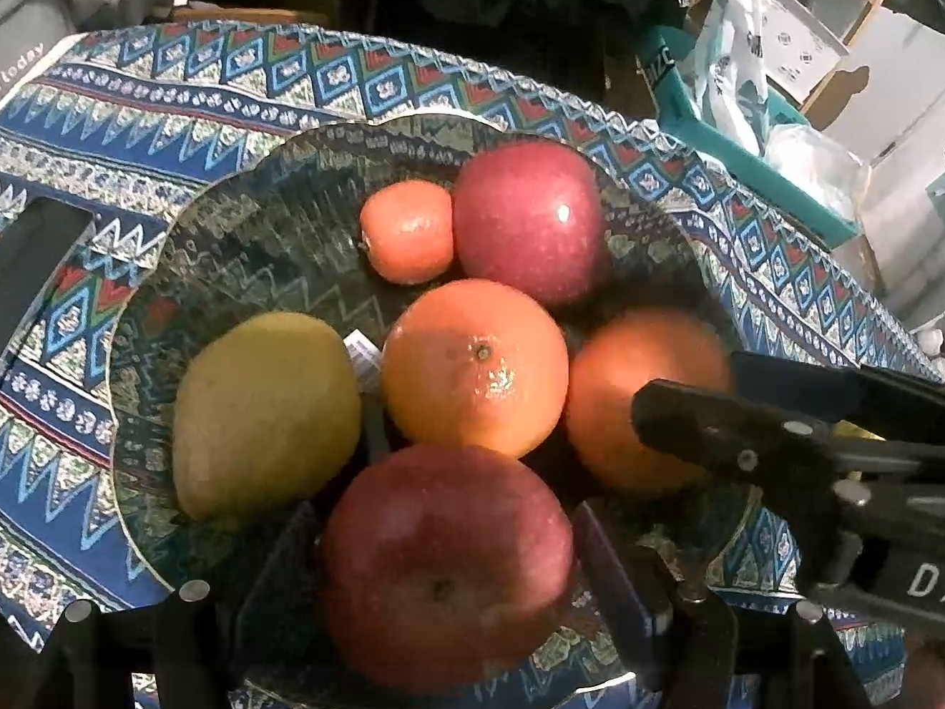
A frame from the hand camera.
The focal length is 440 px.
- Would you be wrong to say the yellow mango @ x=265, y=413 is in neither the centre nor the left of the picture?
- Yes.
- Which statement about distance from the camera is false: the small tangerine @ x=406, y=231 is nearer or the yellow mango @ x=265, y=413 is nearer?
- The small tangerine is nearer.
- In standard image coordinates, where y grows downward, which of the small tangerine @ x=406, y=231 or the yellow mango @ x=265, y=413 has the larger y value?
- The yellow mango.
